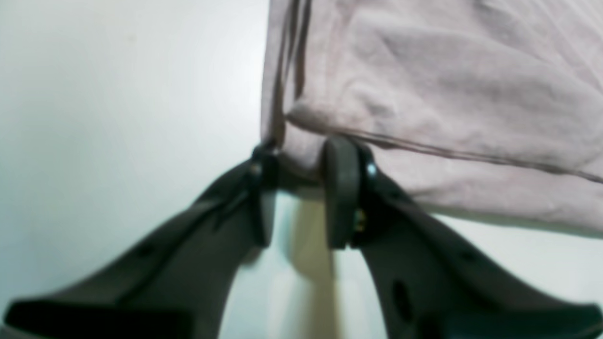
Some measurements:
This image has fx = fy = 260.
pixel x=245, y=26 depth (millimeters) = 122
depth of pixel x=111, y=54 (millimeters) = 109
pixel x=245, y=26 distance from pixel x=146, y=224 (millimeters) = 97
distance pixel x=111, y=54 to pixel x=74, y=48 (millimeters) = 14
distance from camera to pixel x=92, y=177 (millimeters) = 103
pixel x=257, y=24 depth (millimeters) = 123
